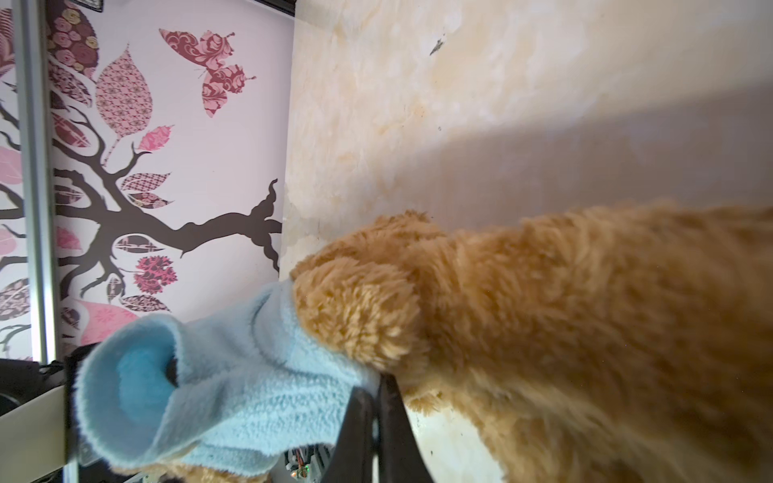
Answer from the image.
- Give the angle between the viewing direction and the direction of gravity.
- 58°.
